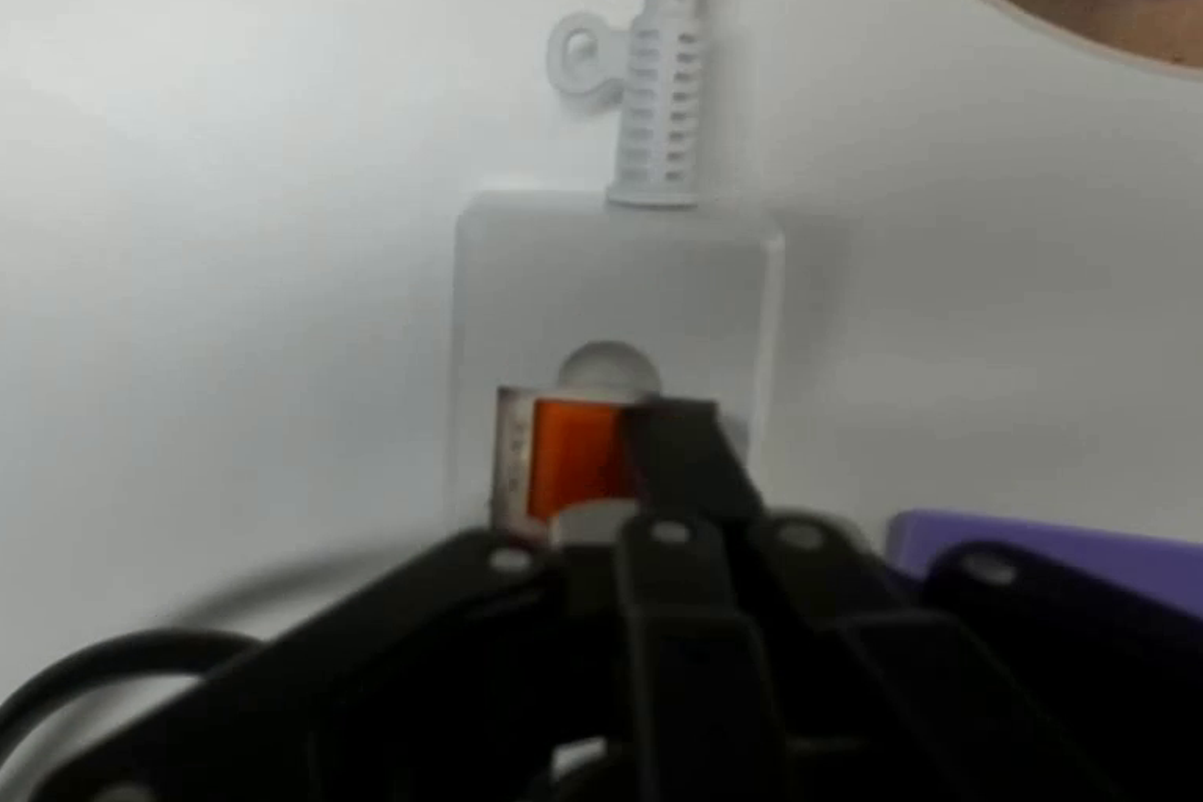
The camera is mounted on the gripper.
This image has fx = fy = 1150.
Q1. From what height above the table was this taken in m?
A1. 0.208m

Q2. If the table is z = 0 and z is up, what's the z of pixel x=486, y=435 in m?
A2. 0.041m

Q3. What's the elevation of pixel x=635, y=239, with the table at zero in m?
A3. 0.040m

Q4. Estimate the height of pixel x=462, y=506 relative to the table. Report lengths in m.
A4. 0.040m

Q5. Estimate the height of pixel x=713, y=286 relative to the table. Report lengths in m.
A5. 0.040m

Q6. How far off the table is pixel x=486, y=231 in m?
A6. 0.040m

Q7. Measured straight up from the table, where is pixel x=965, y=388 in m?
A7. 0.000m

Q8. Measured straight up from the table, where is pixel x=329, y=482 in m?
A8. 0.000m

